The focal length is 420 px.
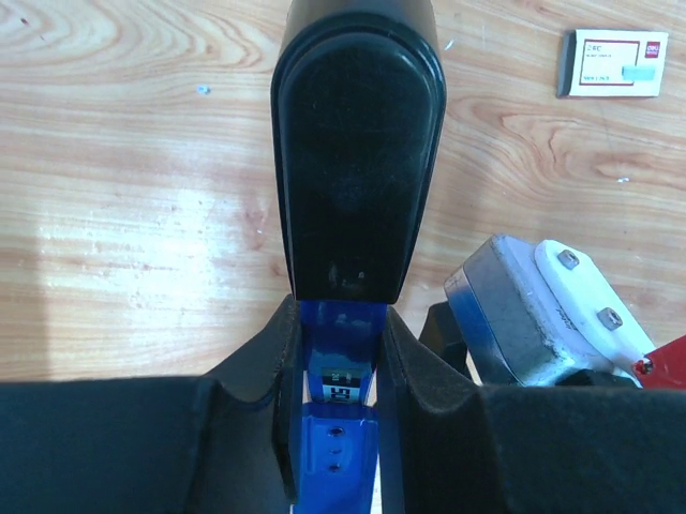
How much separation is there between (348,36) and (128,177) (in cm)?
21.0

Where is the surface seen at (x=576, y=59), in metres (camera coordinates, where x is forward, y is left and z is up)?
(0.257, -0.141, 0.125)

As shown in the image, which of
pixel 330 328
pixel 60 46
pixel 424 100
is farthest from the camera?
pixel 60 46

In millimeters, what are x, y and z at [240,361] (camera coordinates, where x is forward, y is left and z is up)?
(90, 24, -22)

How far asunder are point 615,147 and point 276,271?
0.25 metres

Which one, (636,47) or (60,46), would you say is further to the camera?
(636,47)

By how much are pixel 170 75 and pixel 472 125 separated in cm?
18.1

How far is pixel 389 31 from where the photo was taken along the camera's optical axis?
0.217 ft

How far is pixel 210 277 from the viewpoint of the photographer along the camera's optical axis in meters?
0.26

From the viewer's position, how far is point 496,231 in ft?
0.96

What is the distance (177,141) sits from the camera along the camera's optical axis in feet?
0.77

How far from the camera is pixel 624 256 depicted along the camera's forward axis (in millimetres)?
323

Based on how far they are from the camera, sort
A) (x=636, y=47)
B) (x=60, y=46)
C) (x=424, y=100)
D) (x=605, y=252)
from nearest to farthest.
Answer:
(x=424, y=100)
(x=60, y=46)
(x=636, y=47)
(x=605, y=252)

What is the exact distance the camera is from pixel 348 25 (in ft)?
0.22

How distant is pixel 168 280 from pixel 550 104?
0.27m

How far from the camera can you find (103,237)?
0.24 meters

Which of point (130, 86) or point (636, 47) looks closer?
point (130, 86)

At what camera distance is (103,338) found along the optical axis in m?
0.26

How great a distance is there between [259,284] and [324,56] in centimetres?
21.3

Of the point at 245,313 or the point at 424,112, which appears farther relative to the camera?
the point at 245,313

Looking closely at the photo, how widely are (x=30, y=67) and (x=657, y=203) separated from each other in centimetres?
41.4

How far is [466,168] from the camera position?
0.28 metres

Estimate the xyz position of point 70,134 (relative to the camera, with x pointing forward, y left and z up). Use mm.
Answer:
(222, 150, 68)
